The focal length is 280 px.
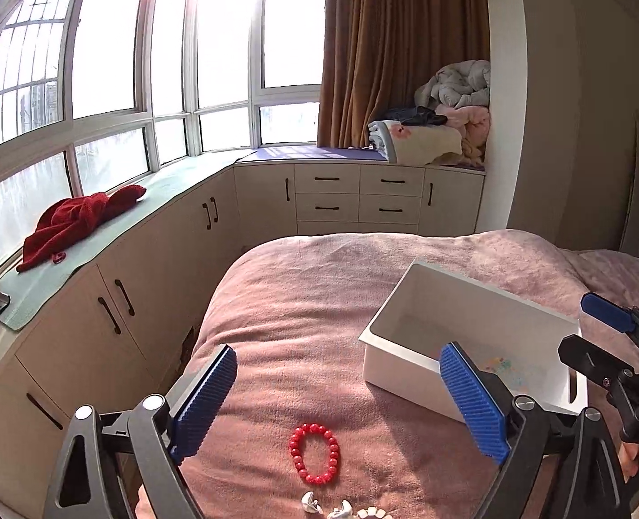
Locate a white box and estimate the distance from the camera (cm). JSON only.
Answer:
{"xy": [468, 302], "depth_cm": 36.3}

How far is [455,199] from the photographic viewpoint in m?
1.429

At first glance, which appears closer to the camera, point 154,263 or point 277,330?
point 277,330

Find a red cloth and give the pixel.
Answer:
[77,227]

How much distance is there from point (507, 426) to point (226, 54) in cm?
244.5

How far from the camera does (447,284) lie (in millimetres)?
373

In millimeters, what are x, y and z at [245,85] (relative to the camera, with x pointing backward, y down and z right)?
(-1781, -1350, -591)

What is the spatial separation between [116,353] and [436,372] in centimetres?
82.3

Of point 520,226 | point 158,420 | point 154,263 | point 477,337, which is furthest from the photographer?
point 520,226

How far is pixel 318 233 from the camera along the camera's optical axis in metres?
1.635

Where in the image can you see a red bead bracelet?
[313, 453]

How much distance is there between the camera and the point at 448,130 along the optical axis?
1254 mm

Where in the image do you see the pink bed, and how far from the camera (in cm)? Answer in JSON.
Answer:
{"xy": [311, 299], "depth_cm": 47.0}

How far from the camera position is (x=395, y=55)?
1443mm

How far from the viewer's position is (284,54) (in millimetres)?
1632

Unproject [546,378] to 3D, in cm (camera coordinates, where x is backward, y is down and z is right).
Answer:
(-28.8, 18.1, 34.8)

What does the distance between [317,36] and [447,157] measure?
1.311m

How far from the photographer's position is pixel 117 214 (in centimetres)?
82.4

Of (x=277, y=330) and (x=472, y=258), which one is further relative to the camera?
(x=472, y=258)

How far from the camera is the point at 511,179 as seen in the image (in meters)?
1.061

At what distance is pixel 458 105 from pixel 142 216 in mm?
1611
